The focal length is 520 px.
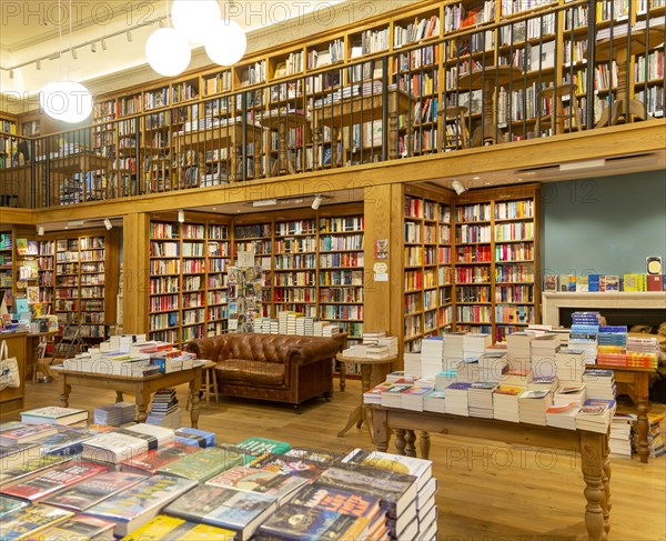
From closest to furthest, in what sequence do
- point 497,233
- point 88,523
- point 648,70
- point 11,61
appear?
point 88,523 < point 648,70 < point 497,233 < point 11,61

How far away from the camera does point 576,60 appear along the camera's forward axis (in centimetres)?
606

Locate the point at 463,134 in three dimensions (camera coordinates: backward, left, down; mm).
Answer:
(-5309, -1337, -1388)

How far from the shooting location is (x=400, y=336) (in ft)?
17.6

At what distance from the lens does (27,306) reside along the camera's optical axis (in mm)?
7133

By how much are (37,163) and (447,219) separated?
7199 mm

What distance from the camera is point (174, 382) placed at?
14.9 feet

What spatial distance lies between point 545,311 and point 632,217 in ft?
4.90

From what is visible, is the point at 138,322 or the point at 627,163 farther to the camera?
the point at 138,322

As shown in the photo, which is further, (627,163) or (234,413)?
(234,413)

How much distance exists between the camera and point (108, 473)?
61.4 inches

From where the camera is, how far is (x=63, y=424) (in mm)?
2127

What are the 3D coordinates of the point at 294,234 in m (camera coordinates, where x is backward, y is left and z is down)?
(-8.06, 0.60, -0.55)

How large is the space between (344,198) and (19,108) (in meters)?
8.96

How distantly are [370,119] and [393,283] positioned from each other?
8.27 feet

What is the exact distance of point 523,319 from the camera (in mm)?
6777

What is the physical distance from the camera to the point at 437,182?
589cm

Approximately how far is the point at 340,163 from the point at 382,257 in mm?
2552

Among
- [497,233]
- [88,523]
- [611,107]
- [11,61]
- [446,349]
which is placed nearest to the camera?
[88,523]

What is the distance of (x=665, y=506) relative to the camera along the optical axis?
10.7 feet

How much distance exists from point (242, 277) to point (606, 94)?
511cm

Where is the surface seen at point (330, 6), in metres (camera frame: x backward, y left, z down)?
(-7.80, 0.04, -3.98)

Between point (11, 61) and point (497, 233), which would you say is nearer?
point (497, 233)
